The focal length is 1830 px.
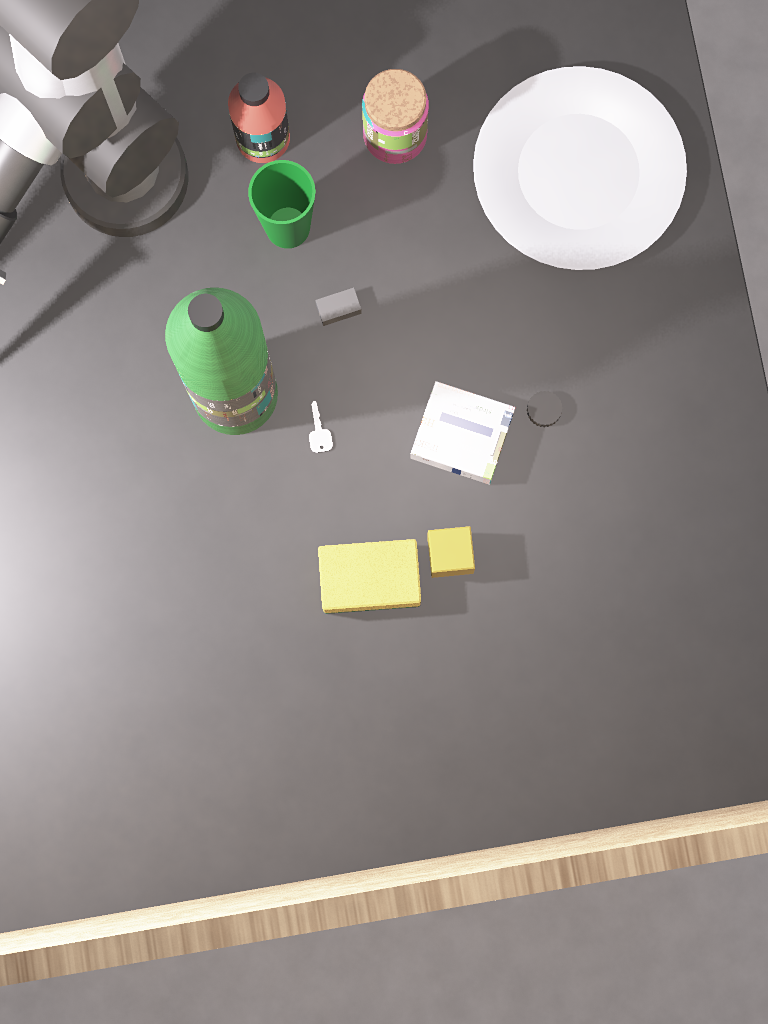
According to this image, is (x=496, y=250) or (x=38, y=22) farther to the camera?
(x=496, y=250)

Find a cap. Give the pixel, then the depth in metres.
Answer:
(544, 409), 1.868 metres

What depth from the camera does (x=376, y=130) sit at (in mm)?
1842

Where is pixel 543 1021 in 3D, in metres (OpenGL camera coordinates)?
(0.230, -0.735, -2.631)

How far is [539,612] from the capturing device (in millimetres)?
1844

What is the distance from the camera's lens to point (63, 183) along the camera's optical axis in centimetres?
188.8

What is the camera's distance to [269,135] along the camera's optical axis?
1854mm

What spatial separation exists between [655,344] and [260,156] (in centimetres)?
45.6

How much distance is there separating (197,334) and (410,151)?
0.41 m

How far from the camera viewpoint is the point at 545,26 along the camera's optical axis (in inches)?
76.74

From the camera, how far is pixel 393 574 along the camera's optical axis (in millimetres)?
1811

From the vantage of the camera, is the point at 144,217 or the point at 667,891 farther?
the point at 667,891

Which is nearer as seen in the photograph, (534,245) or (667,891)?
(534,245)

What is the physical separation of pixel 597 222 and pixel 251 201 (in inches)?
14.54

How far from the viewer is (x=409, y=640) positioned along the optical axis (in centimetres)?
184.0

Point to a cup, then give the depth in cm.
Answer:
(283, 201), 189.7 cm

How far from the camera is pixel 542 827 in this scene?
1809mm

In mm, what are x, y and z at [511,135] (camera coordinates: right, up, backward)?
(134, 396, -1918)

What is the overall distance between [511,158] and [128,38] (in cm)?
42.9
